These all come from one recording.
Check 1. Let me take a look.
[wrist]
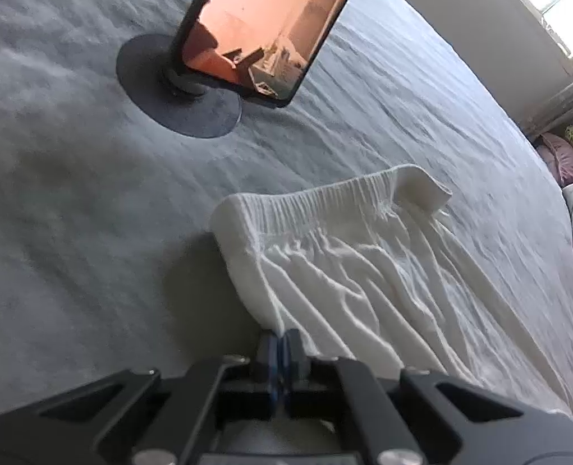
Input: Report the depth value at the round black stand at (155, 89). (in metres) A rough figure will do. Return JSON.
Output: {"value_m": 0.21}
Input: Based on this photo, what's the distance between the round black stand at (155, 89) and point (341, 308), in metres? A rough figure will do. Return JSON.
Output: {"value_m": 0.15}
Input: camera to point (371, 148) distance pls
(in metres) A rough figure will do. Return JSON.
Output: {"value_m": 0.34}
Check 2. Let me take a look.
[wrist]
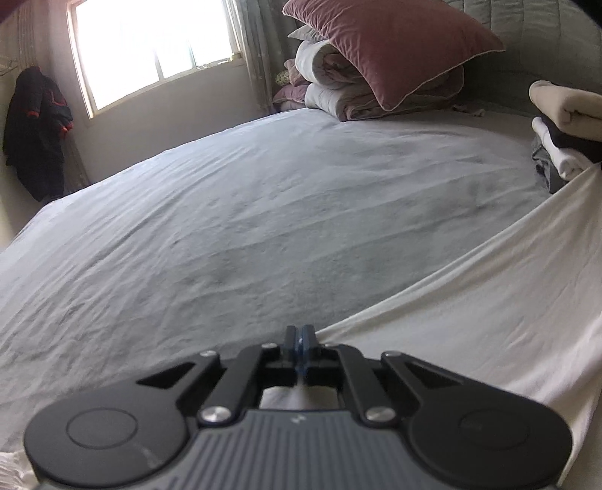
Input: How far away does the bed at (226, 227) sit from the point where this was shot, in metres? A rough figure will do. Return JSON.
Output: {"value_m": 0.30}
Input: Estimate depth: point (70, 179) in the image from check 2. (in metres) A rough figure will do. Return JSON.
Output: {"value_m": 1.61}
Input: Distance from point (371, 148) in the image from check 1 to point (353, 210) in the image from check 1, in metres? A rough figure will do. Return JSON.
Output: {"value_m": 0.13}
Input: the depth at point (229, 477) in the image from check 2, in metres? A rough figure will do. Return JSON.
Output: {"value_m": 0.04}
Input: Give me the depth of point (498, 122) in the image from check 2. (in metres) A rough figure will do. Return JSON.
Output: {"value_m": 0.49}
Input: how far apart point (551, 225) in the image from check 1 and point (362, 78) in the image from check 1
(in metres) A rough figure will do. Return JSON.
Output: {"value_m": 0.66}
